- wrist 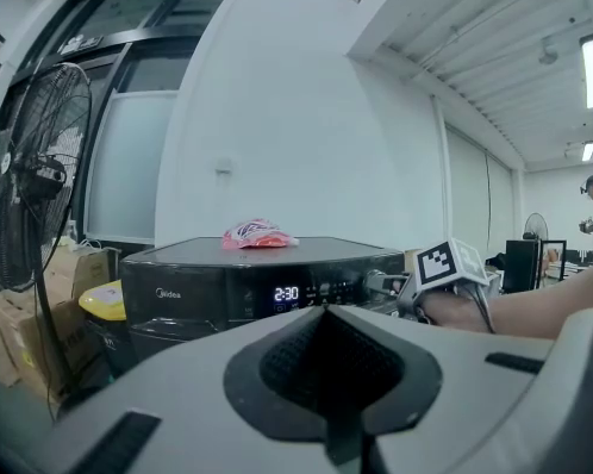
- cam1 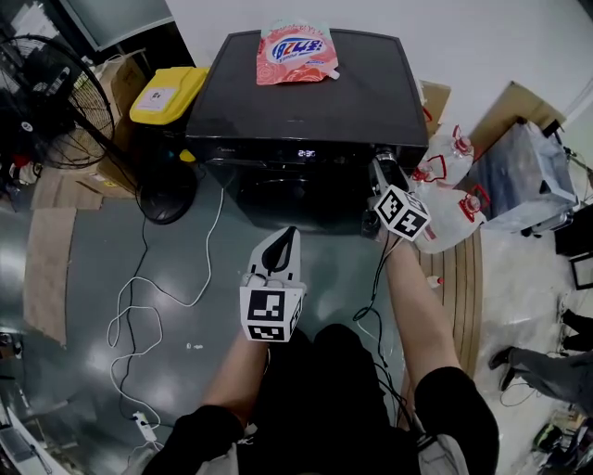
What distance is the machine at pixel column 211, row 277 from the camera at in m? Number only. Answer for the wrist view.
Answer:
0.274
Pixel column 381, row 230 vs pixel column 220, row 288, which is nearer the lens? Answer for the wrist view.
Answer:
pixel column 220, row 288
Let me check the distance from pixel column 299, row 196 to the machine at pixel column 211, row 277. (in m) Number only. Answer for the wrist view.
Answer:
0.856
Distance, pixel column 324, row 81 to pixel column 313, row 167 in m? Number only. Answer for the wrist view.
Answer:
0.695
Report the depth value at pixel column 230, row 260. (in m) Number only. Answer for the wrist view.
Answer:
0.320
